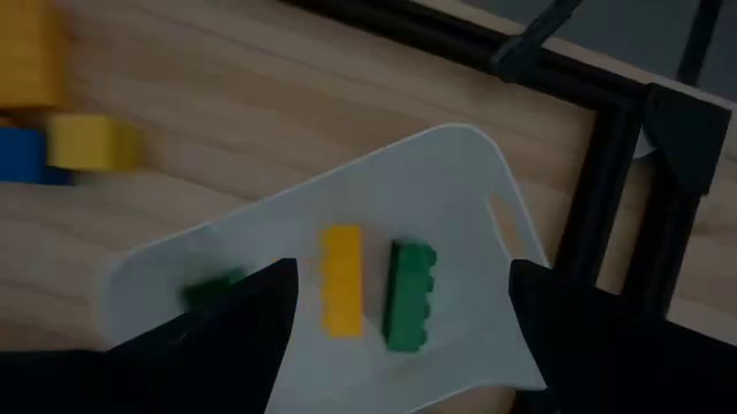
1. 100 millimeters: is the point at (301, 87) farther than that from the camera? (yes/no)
yes
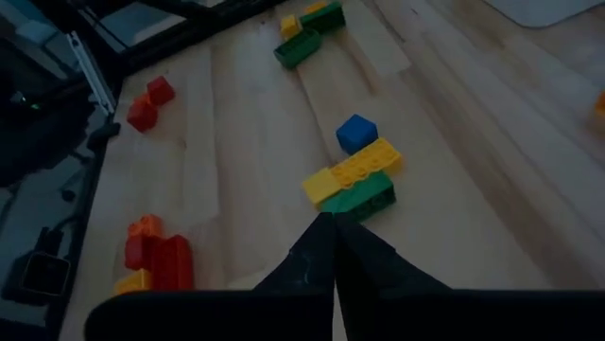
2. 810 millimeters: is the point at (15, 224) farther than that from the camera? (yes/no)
no
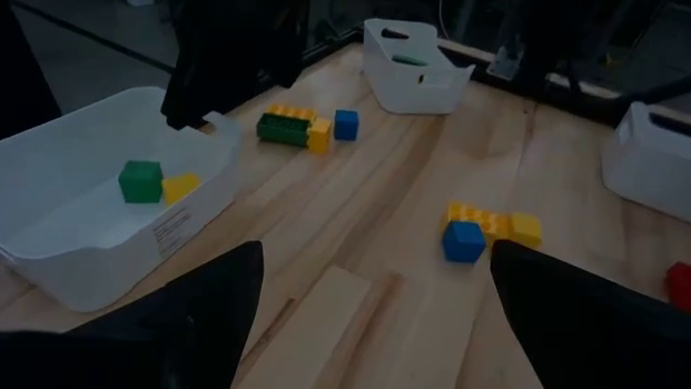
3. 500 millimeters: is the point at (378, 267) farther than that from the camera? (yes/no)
no
